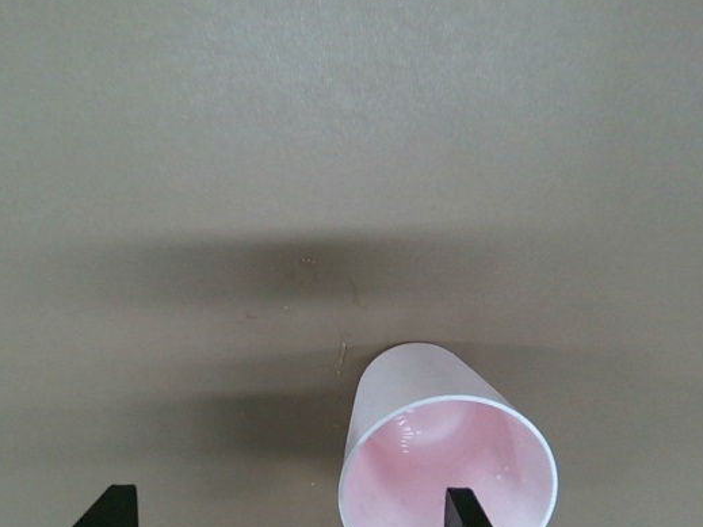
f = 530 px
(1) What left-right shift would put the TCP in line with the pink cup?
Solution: The TCP must translate sideways to align with the pink cup, by 0.062 meters right.
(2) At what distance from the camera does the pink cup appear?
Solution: The distance from the camera to the pink cup is 0.258 meters.
